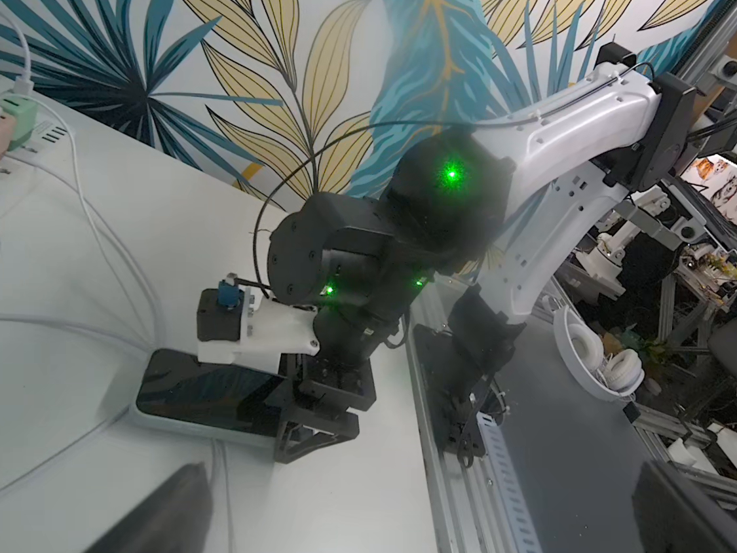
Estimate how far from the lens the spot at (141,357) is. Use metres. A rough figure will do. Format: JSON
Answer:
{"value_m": 0.43}
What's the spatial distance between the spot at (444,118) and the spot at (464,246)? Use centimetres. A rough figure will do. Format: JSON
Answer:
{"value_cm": 48}
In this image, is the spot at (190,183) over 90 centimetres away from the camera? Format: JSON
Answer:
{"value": false}
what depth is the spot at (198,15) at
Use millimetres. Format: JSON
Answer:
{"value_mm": 629}
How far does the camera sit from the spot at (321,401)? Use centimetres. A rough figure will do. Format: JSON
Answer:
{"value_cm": 36}
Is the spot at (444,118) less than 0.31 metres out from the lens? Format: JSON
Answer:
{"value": false}
